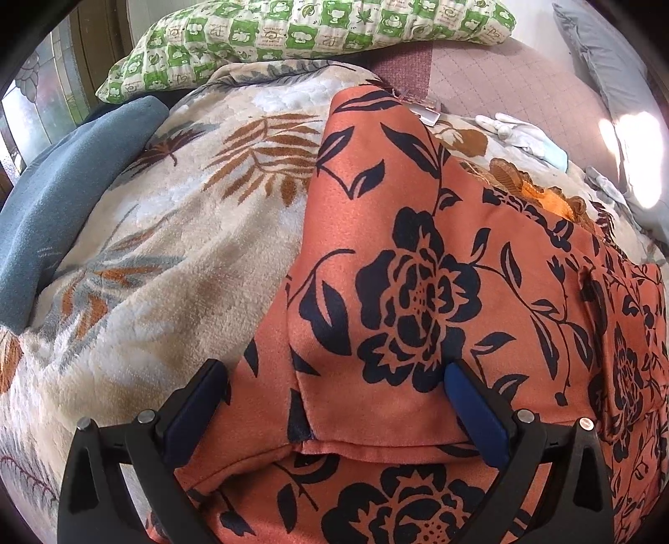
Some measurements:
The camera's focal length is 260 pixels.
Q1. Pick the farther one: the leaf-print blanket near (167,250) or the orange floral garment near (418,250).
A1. leaf-print blanket

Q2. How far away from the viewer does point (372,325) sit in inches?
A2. 3.5

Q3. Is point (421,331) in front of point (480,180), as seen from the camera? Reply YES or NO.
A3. YES.

